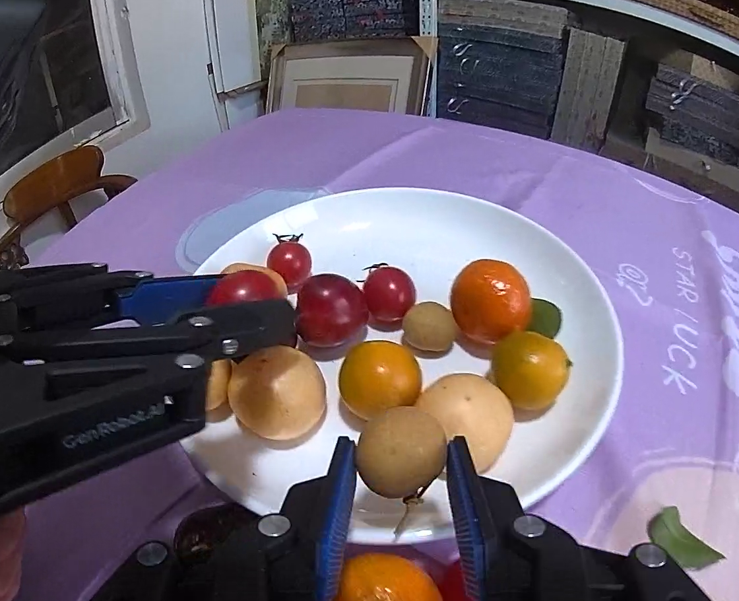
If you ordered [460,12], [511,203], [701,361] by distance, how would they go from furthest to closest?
[460,12]
[511,203]
[701,361]

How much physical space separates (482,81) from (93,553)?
1375 millimetres

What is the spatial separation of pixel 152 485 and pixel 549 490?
0.196 m

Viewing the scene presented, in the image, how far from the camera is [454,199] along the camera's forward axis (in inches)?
11.80

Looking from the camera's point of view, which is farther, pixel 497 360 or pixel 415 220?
pixel 415 220

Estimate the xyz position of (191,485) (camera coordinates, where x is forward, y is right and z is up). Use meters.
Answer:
(0.180, -0.095, -0.092)

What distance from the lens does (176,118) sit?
122.8 centimetres

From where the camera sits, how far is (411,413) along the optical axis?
12.2 cm

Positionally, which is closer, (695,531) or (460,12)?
(695,531)

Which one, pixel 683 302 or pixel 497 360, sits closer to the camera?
pixel 497 360

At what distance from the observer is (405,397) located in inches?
6.82

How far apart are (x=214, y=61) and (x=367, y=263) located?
1395 mm

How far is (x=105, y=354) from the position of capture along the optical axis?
0.086 metres

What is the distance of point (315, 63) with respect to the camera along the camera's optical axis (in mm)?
1265

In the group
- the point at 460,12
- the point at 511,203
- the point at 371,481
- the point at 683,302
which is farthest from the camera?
the point at 460,12

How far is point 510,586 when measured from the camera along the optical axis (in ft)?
0.193

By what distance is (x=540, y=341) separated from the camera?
0.176 metres

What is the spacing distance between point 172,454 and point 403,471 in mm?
149

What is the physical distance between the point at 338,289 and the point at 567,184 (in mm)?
329

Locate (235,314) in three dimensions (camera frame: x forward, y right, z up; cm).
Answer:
(13.4, -4.6, -0.4)

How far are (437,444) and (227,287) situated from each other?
0.099m

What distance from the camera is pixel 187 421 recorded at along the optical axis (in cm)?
8.8

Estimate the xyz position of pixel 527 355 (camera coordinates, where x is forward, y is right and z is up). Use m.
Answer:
(0.172, 0.071, -0.024)
